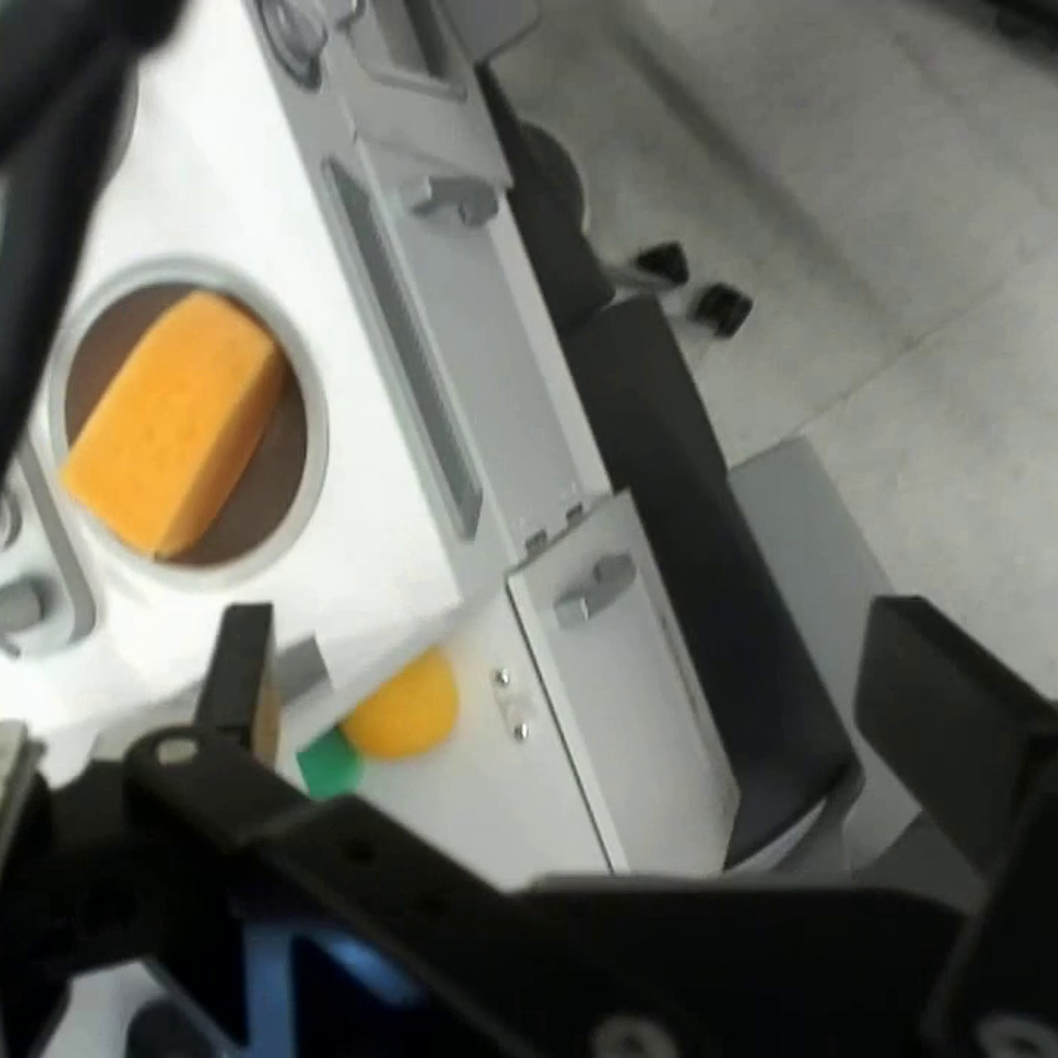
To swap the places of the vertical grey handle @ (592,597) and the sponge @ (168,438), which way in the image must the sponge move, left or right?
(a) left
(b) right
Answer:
(b) right
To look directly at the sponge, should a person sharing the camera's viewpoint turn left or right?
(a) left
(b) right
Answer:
(a) left
